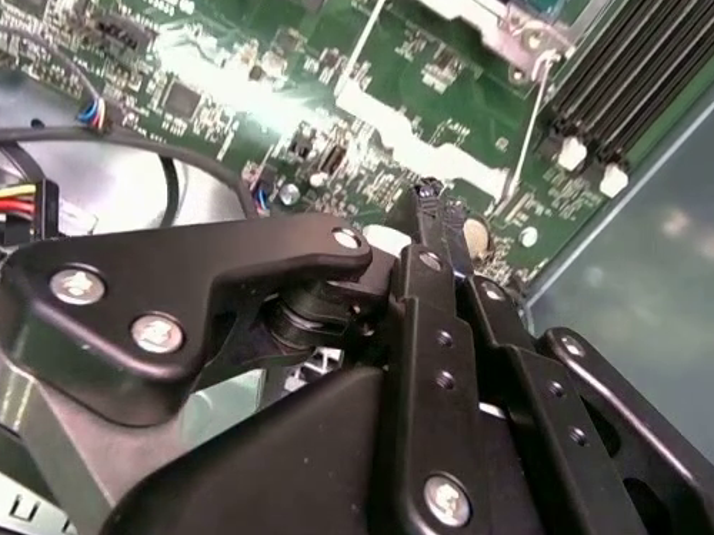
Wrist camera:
Is point (529,461) out past 2 inches from the camera?
A. No B. Yes
B
What is the direct line distance between point (529,461) and point (279,227)?
A. 1.3 inches B. 0.7 inches C. 4.5 inches D. 2.4 inches
D
What's the depth to point (279,227)?
A. 4.3 inches B. 8.9 inches
A
What's the length of the vector from point (669,124) to point (480,505)?
A. 7.5 inches B. 4.5 inches
A
Estimate depth: point (4,32).
A. 30.2 inches B. 3.8 inches C. 7.5 inches D. 15.1 inches
C
Find the distance between point (510,82) and the camera.
A. 12.3 inches B. 8.0 inches C. 29.7 inches D. 19.1 inches
B
What depth does the camera see point (480,505) at?
A. 2.6 inches B. 3.7 inches
A
